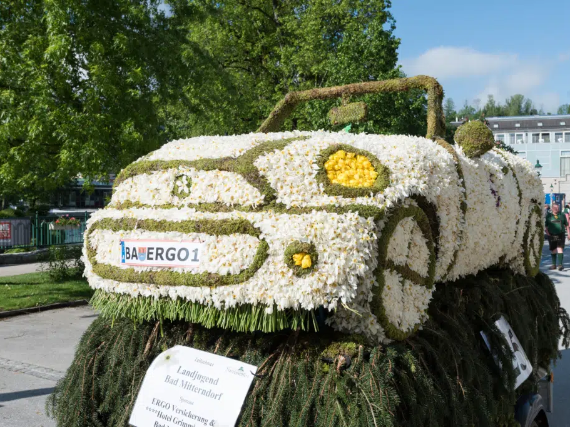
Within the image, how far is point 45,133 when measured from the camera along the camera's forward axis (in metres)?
9.71

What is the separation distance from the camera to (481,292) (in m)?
3.65

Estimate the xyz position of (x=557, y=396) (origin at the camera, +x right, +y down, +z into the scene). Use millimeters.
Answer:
(2834, 1903, 6179)

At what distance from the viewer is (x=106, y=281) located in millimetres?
2875

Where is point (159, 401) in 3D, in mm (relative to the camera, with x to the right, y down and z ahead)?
(-604, 905, 2813)

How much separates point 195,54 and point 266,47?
9.58 meters

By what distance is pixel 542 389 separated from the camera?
4.64 metres

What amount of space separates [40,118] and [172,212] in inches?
310

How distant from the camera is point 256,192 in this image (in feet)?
8.39

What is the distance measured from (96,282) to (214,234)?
749 millimetres

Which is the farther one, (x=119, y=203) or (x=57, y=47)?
(x=57, y=47)

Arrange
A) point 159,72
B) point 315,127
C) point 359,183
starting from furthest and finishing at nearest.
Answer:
point 315,127, point 159,72, point 359,183

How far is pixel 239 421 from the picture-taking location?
2.57 meters

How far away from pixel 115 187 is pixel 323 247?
1.27 meters

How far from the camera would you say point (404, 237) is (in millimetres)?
2582

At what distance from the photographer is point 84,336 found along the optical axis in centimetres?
335

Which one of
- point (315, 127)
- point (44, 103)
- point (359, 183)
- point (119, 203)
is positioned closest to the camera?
point (359, 183)

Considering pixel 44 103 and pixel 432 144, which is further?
pixel 44 103

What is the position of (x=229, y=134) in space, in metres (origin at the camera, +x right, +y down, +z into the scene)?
(-1.64, -2.36, 17.47)

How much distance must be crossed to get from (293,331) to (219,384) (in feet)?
1.36

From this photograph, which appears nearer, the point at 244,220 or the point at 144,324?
the point at 244,220

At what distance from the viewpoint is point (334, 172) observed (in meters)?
2.55

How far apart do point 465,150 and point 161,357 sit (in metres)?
2.00
